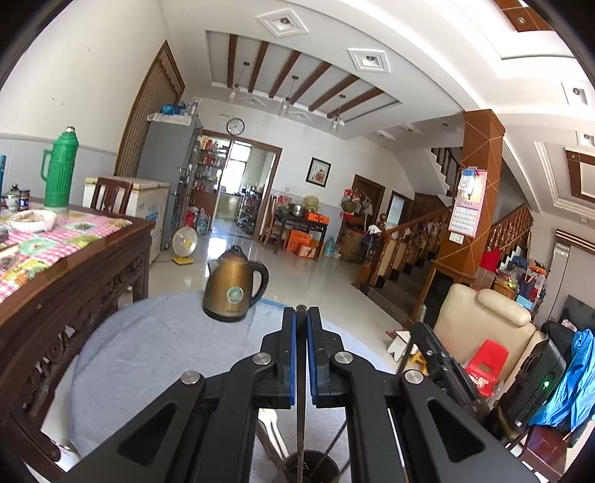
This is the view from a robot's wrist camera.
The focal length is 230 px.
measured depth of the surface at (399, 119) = 276.0 cm
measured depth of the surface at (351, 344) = 73.1 cm
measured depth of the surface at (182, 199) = 300.7 cm
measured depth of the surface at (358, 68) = 181.0 cm
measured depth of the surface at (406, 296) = 268.2 cm
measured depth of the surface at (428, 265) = 319.7 cm
